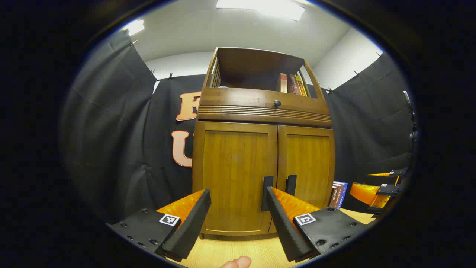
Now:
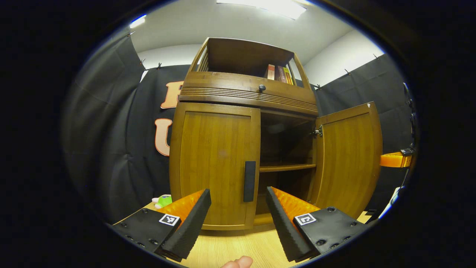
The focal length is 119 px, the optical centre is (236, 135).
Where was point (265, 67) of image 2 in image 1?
[277, 76]
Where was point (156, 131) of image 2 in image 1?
[173, 143]
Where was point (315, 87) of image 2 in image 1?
[327, 91]
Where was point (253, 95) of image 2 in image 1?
[268, 111]
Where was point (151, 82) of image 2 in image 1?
[164, 94]
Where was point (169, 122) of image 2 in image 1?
[186, 134]
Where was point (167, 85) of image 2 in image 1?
[181, 96]
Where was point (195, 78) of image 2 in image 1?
[211, 95]
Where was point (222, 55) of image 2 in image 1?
[233, 65]
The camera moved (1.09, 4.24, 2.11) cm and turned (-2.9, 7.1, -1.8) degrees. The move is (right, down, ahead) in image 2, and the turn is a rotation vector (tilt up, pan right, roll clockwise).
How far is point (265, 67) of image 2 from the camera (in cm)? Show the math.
Same point in image 1: (277, 76)
Lens distortion: too large to triangulate
Depth: about 73.8 cm
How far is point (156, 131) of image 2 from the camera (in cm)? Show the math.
Same point in image 1: (173, 143)
Lens distortion: too large to triangulate
Depth: about 77.4 cm
